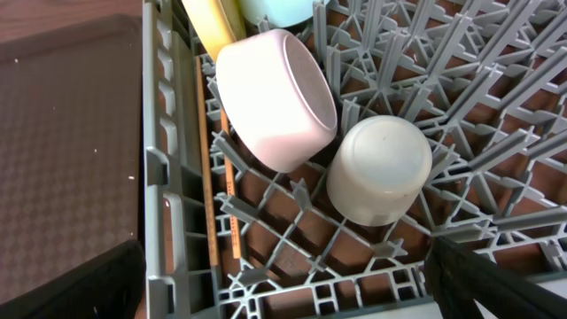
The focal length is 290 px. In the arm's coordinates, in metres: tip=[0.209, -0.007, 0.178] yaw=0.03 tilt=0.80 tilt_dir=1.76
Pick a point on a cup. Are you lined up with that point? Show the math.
Cup: pixel (381, 167)
Where the gripper would land, going straight down: (313, 266)
Offset right in the picture ≈ 0.050 m
Offset up in the picture ≈ 0.060 m
Picture right, in the arm's axes = (cos(yaw), sin(yaw)) = (cos(0.03), sin(0.03)) = (1.000, 0.030)
Picture up, in the arm's axes = (-sin(yaw), cos(yaw)) = (-0.030, 1.000)
Move = offset right * picture right + offset up * picture up = 0.050 * (1.000, 0.030) + 0.060 * (-0.030, 1.000) = (0.048, 0.061) m
Target = tip + move = (0.209, -0.007) + (0.048, 0.061) = (0.257, 0.054) m
Length of the move = sqrt(0.048^2 + 0.061^2) = 0.078 m
Lined up (within 0.02 m)? 0.078 >= 0.02, so no
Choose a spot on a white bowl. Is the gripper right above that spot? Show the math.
White bowl: pixel (275, 92)
Where the gripper would land, going straight down: (313, 266)
Offset right in the picture ≈ -0.015 m
Offset up in the picture ≈ 0.107 m
Picture right, in the arm's axes = (cos(yaw), sin(yaw)) = (cos(0.03), sin(0.03)) = (1.000, 0.030)
Picture up, in the arm's axes = (-sin(yaw), cos(yaw)) = (-0.030, 1.000)
Move = offset right * picture right + offset up * picture up = -0.015 * (1.000, 0.030) + 0.107 * (-0.030, 1.000) = (-0.018, 0.107) m
Target = tip + move = (0.209, -0.007) + (-0.018, 0.107) = (0.191, 0.100) m
Length of the move = sqrt((-0.018)^2 + 0.107^2) = 0.109 m
Lined up (within 0.02 m)? 0.109 >= 0.02, so no
